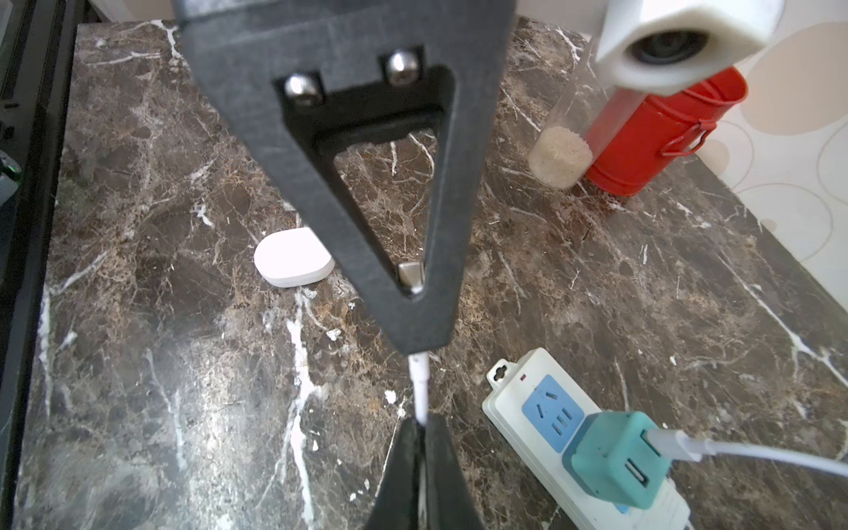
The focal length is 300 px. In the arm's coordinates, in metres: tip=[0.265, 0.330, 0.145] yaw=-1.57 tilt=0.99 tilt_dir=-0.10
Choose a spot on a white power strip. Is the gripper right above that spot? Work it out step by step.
White power strip: at (525, 440)
Spot straight below the gripper: (424, 432)
Offset right in the image ≈ 0.083 m
Offset up in the image ≈ 0.000 m
Image right, in the arm's axes = (cos(yaw), sin(yaw)) = (cos(-1.57), sin(-1.57)) = (0.001, -1.000)
Image up, in the arm's axes = (-sin(yaw), cos(yaw)) = (1.000, 0.001)
Move = offset right · image right + offset up · image up = 0.083 · (0.001, -1.000) + 0.000 · (1.000, 0.001) = (0.000, -0.083) m
New position = tip + move = (0.265, 0.330) + (0.000, -0.083) = (0.265, 0.247) m
Length of the move = √(0.000² + (-0.083)²) = 0.083 m
Lined up (within 0.02 m)? 0.083 ≥ 0.02, so no
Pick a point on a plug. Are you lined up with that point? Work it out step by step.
Plug: at (619, 470)
Spot straight below the gripper: (424, 432)
Offset right in the image ≈ 0.110 m
Offset up in the image ≈ -0.013 m
Image right, in the arm's axes = (cos(yaw), sin(yaw)) = (cos(-1.57), sin(-1.57)) = (0.001, -1.000)
Image up, in the arm's axes = (-sin(yaw), cos(yaw)) = (1.000, 0.001)
Move = offset right · image right + offset up · image up = 0.110 · (0.001, -1.000) + (-0.013) · (1.000, 0.001) = (-0.013, -0.110) m
New position = tip + move = (0.265, 0.330) + (-0.013, -0.110) = (0.252, 0.220) m
Length of the move = √((-0.013)² + (-0.110)²) = 0.111 m
Lined up (within 0.02 m)? 0.111 ≥ 0.02, so no
